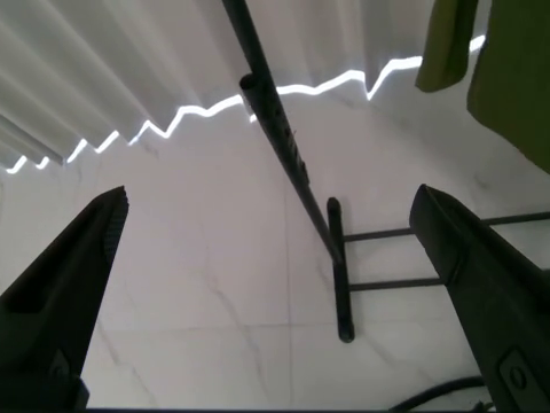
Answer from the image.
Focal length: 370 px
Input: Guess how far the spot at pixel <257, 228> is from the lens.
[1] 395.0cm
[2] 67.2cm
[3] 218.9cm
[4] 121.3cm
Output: 4
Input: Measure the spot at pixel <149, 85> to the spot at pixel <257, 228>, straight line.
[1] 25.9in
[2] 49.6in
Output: 1
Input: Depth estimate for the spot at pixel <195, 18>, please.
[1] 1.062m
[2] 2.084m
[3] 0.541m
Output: 1
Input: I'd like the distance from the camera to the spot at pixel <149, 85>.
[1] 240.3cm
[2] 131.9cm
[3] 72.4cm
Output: 2
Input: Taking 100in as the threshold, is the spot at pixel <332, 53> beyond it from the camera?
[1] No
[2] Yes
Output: 1
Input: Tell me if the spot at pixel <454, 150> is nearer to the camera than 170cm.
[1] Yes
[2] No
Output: 1
